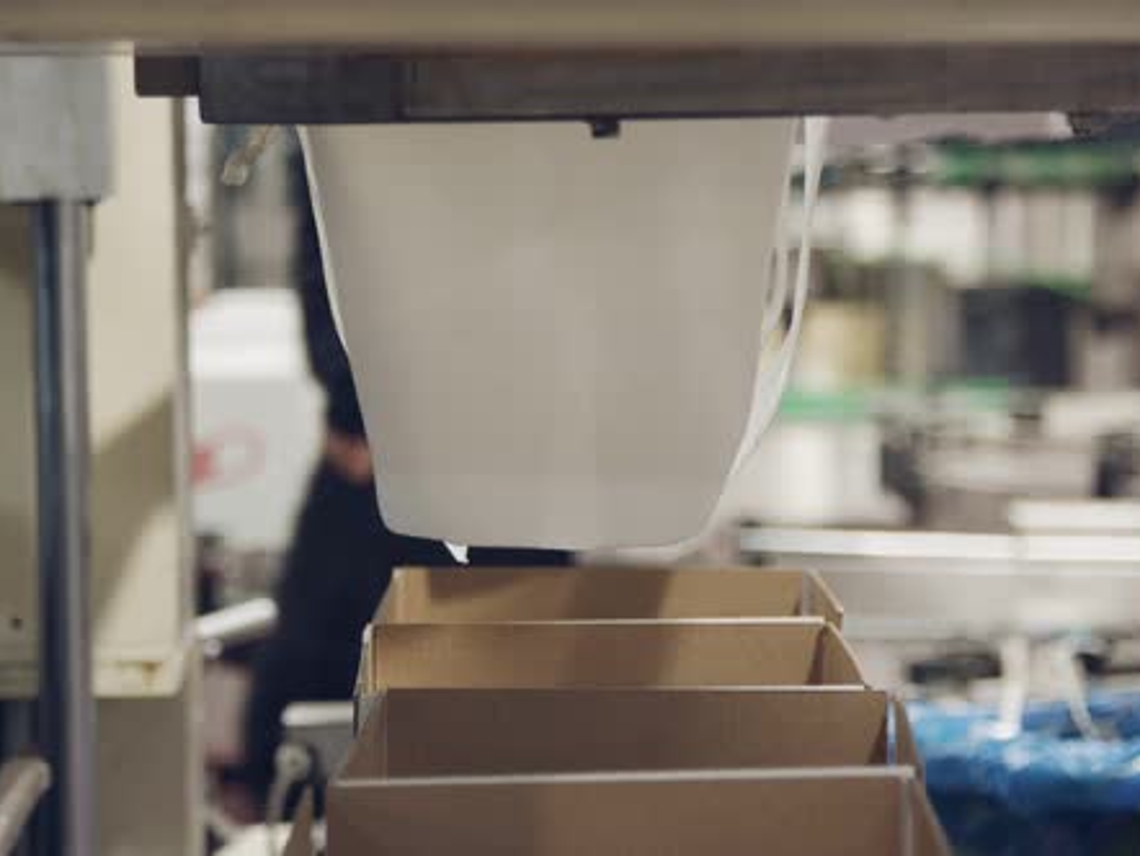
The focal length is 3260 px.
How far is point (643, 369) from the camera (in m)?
1.64
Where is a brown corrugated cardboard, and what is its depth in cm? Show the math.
Location: (625, 730)
Endpoints: (352, 761), (888, 725)
Apparent size = sqrt((888 - 352)**2 + (761 - 725)**2) = 537 px
Actual size ~ 28.5 cm
Depth = focal length * actual size / apparent size = 3260 * 28.5 / 537 = 173.0 cm
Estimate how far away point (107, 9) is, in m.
1.21
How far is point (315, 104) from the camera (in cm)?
147.3
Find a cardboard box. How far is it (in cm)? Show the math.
Location: (607, 656)
Endpoints: (364, 656), (849, 651)
Apparent size = sqrt((849 - 364)**2 + (656 - 651)**2) = 485 px
Actual size ~ 28.3 cm
Depth = focal length * actual size / apparent size = 3260 * 28.3 / 485 = 190.2 cm
